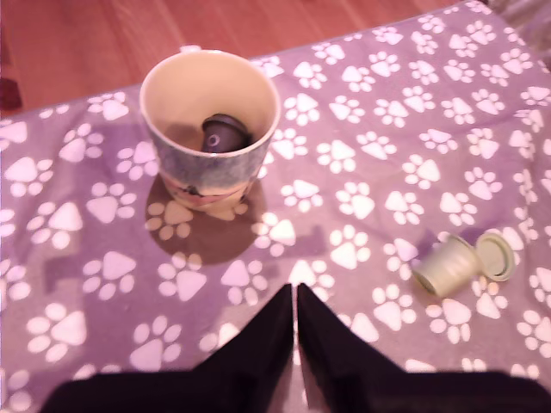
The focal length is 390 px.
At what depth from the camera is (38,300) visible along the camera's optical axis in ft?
0.767

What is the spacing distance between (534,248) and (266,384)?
325 mm

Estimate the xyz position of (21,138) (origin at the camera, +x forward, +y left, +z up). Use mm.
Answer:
(281, 185, 51)

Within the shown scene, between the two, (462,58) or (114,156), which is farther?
(462,58)

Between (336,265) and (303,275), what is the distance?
2.6 cm

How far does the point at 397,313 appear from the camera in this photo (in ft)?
0.894

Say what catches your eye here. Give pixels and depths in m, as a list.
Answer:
- cup (202, 176): 0.234 m
- dark grey-brown capsule (225, 132): 0.274 m

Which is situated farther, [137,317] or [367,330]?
[367,330]

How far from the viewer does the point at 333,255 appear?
0.284m

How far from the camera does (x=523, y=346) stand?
278 millimetres

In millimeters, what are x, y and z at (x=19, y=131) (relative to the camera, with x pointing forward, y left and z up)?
(284, 188, 57)

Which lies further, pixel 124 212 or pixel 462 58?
pixel 462 58

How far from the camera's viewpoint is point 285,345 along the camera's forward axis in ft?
0.320

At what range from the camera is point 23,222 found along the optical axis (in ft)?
0.832

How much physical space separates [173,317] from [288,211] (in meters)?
0.111

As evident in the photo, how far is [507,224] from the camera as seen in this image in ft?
1.037

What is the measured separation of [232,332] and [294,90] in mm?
219

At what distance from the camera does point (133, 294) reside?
0.246 meters
